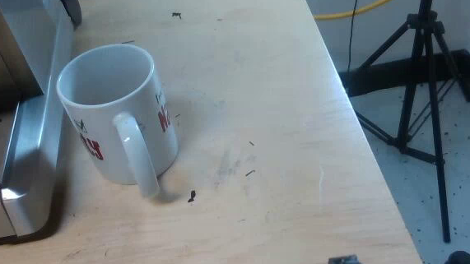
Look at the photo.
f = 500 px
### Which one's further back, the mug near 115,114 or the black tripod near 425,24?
The black tripod

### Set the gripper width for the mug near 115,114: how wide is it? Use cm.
Approx. 7.6 centimeters

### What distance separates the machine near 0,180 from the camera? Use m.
Approx. 0.404 meters

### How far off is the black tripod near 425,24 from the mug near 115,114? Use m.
Approx. 0.926 meters

